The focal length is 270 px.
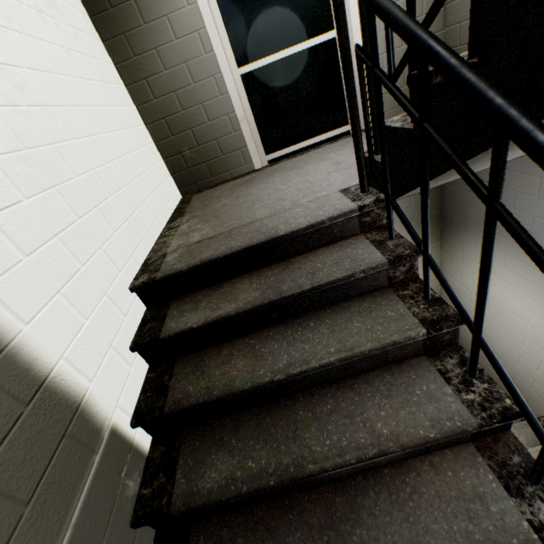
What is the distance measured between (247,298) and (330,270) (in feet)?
1.44

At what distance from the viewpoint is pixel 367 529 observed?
3.14 ft

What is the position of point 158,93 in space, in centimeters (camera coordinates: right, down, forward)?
(-107, -169, 257)

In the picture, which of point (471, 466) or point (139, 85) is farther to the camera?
point (139, 85)

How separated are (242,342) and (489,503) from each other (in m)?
1.09

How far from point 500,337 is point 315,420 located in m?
3.33

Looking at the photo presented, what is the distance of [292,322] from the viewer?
4.59 ft

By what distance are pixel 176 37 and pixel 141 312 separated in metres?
2.42

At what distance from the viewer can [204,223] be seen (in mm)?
2033

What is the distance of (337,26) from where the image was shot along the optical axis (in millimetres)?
1167

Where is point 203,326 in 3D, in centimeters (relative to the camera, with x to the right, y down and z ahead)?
(-34, 27, 135)

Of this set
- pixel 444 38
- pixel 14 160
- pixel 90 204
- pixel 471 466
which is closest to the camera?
pixel 471 466

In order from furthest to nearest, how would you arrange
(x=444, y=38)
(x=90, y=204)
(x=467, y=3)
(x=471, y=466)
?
(x=444, y=38) > (x=467, y=3) > (x=90, y=204) > (x=471, y=466)

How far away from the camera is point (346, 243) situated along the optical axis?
4.98 feet

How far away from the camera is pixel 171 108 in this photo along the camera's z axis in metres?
2.64

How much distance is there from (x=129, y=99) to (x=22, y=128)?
65.8 inches

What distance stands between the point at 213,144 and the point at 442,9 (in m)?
2.44

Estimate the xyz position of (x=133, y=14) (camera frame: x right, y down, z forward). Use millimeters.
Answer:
(-1165, -2155, 2279)

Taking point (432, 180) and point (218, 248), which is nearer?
point (432, 180)

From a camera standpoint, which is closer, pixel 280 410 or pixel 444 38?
pixel 280 410

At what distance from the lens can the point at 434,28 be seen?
2.56 metres

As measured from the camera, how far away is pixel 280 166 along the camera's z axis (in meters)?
2.77

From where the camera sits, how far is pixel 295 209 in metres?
1.69
